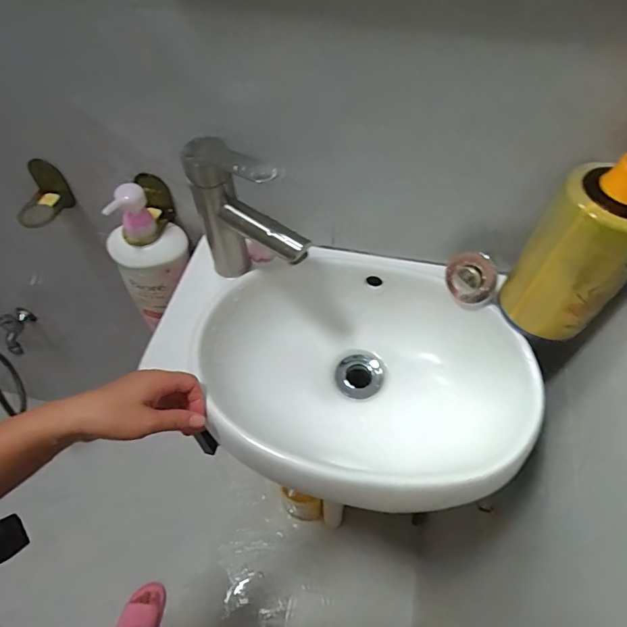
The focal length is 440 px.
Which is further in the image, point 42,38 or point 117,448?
point 117,448

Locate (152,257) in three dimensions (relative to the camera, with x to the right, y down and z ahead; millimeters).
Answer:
(-199, -69, 549)

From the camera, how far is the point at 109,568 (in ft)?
3.880

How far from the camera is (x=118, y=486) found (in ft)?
4.130

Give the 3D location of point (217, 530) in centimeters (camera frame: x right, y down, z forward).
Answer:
(-26.5, 60.3, 123.4)

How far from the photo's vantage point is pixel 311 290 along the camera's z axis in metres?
0.556

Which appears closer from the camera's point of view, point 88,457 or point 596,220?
point 596,220

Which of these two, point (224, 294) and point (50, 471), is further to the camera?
point (50, 471)

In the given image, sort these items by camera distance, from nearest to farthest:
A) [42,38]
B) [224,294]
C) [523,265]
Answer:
1. [42,38]
2. [523,265]
3. [224,294]

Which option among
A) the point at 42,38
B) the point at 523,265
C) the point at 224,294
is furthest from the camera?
the point at 224,294

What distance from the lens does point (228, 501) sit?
1.258 meters

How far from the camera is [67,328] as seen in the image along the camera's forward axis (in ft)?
3.212

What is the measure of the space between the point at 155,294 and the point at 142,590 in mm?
914

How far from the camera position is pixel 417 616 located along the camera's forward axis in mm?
1069

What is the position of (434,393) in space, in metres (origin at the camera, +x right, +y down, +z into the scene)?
(0.140, 0.092, 0.512)

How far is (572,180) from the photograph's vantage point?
0.374 meters

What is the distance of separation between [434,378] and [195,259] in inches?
12.87

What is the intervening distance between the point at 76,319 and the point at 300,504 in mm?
677

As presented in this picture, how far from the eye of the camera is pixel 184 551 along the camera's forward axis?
1209mm

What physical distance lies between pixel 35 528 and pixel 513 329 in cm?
132.0

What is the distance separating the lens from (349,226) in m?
0.542

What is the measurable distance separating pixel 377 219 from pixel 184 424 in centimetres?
31.7

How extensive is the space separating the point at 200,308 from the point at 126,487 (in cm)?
98.2
